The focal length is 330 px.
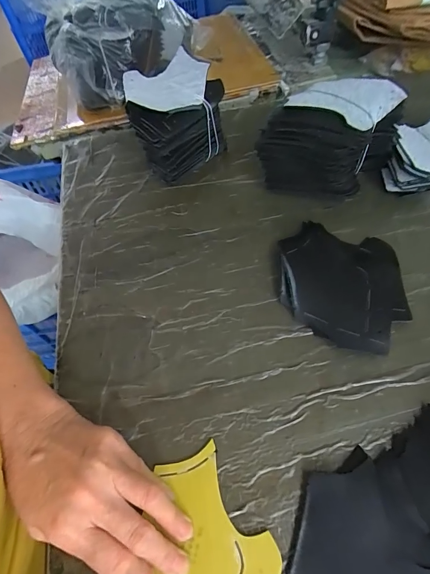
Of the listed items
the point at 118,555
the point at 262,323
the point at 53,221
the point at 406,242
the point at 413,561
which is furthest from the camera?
the point at 53,221

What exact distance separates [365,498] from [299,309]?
0.163m

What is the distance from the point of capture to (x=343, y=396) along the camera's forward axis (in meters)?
0.296

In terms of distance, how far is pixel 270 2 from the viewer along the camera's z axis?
2.116ft

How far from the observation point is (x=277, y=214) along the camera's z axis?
417 millimetres

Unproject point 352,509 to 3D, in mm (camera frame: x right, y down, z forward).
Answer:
(102, 164, 244)

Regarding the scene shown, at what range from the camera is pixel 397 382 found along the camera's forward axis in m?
0.299

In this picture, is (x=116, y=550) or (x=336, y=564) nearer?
(x=116, y=550)

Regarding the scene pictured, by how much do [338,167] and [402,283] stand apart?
0.148 meters

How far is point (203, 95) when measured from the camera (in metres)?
0.399

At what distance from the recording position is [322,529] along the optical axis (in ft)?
0.787

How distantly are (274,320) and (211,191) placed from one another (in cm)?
20.4

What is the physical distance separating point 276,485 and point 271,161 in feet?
1.127

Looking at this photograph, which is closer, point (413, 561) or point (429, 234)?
point (413, 561)

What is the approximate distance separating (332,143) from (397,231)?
0.419 ft

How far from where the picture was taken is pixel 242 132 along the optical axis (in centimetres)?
49.5

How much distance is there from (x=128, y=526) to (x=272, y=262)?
27.1 centimetres

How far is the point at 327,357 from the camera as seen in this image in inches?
12.33

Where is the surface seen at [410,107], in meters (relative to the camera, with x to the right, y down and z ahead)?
(0.320, -0.293, 0.542)

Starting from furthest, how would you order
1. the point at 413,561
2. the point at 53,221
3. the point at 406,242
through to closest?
the point at 53,221
the point at 406,242
the point at 413,561

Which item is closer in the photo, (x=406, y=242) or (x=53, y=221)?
(x=406, y=242)

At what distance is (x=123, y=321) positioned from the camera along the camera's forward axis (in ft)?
1.128

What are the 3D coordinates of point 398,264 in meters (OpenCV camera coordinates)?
(0.201, -0.025, 0.364)
